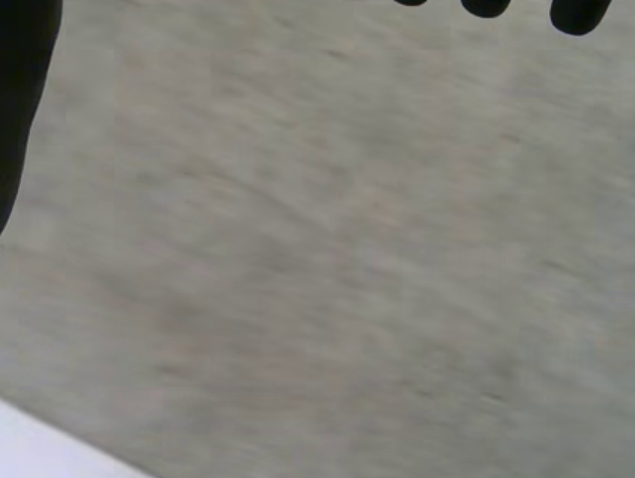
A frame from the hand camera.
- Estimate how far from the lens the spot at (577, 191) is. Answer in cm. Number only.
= 57.0
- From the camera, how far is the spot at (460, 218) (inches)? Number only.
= 22.3
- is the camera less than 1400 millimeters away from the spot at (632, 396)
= Yes
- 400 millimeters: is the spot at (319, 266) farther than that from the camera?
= Yes
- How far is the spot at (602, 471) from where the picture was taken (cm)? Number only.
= 63.2
